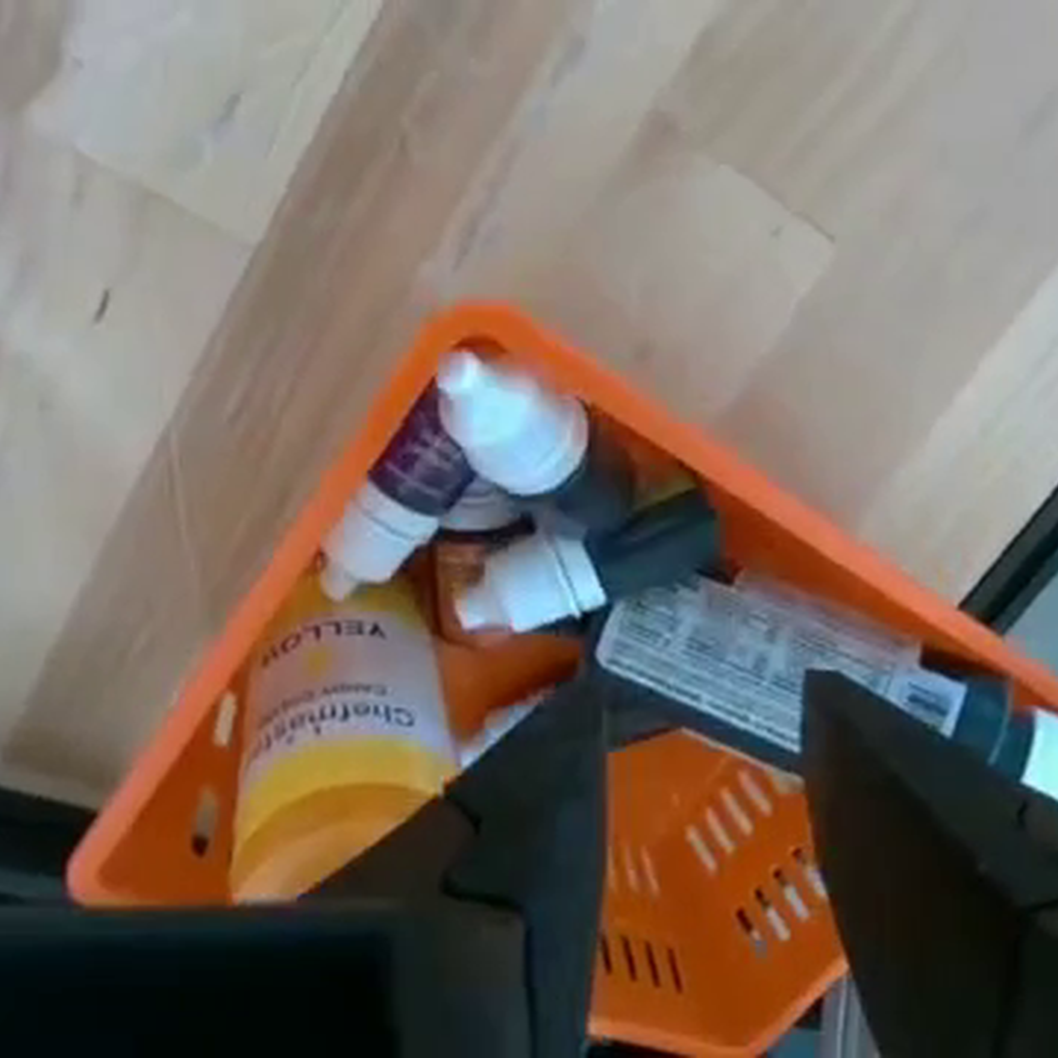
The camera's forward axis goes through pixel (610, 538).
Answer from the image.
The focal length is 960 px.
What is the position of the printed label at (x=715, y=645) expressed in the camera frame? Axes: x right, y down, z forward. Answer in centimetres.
(1.9, 1.9, 16.9)
